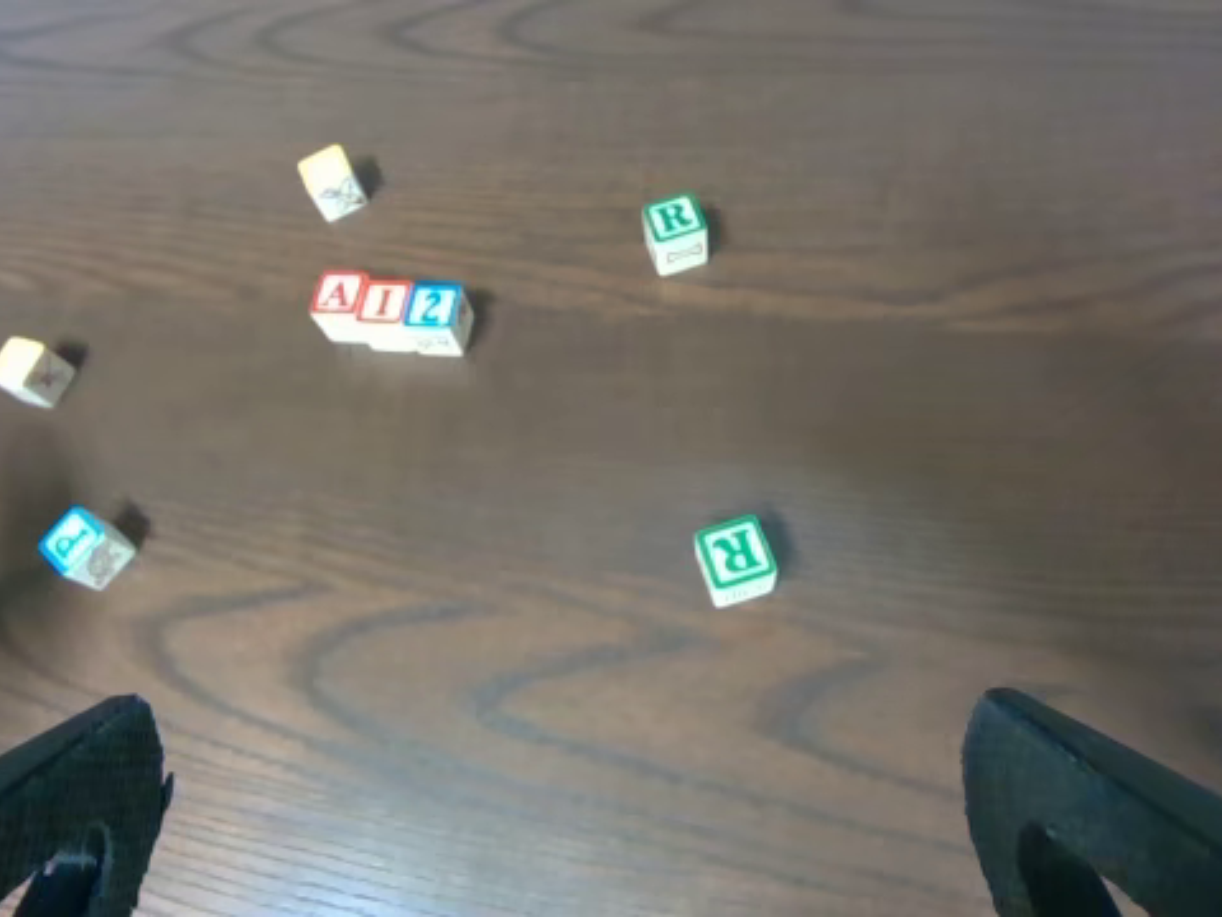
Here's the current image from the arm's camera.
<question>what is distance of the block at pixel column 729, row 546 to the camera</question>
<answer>37.8 cm</answer>
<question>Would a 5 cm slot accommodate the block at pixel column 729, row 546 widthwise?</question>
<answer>yes</answer>
